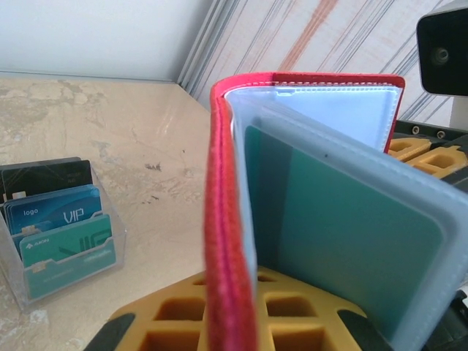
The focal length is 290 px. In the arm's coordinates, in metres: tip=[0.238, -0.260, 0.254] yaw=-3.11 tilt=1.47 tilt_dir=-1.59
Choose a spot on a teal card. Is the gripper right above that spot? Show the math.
Teal card: at (344, 248)
Spot straight below the gripper: (233, 277)
Error right in the picture ≈ 0.011 m
Error up in the picture ≈ -0.012 m, after correcting for the viewing angle (in raw pixels, the point is above the landing spot)
Picture right, in the arm's axes = (cos(yaw), sin(yaw)) = (cos(-3.11), sin(-3.11)) = (-1.000, -0.032)
Picture up, in the arm's axes = (-sin(yaw), cos(yaw)) = (0.032, -1.000)
Move = error right × picture right + error up × picture up = 0.011 × (-1.000, -0.032) + (-0.012) × (0.032, -1.000) = (-0.011, 0.012) m
Target = tip + move = (0.238, -0.260) + (-0.011, 0.012) = (0.227, -0.248) m
Length of the move = √((-0.011)² + 0.012²) = 0.016 m
Lined up (within 0.02 m)? 0.016 < 0.02, so yes
